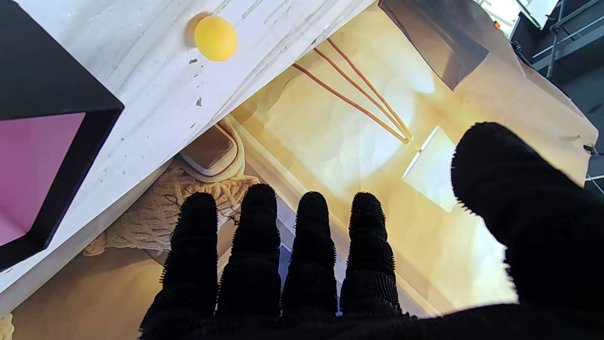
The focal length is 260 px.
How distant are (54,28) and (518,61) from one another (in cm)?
139.0

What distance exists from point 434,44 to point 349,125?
1.659ft

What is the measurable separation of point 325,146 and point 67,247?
1.744ft

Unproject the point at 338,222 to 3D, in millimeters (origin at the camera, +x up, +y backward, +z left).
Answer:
(-120, -588, -85)

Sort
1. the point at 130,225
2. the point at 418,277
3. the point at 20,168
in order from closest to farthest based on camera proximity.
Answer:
the point at 20,168 < the point at 130,225 < the point at 418,277

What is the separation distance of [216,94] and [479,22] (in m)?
1.136

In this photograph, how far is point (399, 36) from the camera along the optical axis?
0.833m

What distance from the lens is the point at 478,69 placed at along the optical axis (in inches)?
36.51

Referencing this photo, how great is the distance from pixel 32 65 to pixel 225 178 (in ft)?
1.482

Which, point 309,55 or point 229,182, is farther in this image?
point 309,55

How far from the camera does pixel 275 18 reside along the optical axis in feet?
1.183

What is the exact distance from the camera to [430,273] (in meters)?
0.622

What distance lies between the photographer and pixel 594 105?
3949 millimetres

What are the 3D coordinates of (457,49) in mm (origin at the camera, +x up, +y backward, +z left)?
(430, -915, -561)

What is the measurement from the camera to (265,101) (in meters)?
0.619

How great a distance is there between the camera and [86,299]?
43.6cm

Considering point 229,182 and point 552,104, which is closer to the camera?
point 229,182

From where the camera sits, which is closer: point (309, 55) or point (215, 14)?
point (215, 14)

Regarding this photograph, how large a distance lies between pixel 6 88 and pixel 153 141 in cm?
28.0

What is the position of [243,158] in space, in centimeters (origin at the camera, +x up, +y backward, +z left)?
(2.4, -56.6, 12.5)

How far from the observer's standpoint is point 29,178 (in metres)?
0.145

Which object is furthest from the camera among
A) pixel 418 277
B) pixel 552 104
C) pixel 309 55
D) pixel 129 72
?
pixel 552 104

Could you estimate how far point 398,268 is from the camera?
1.965ft
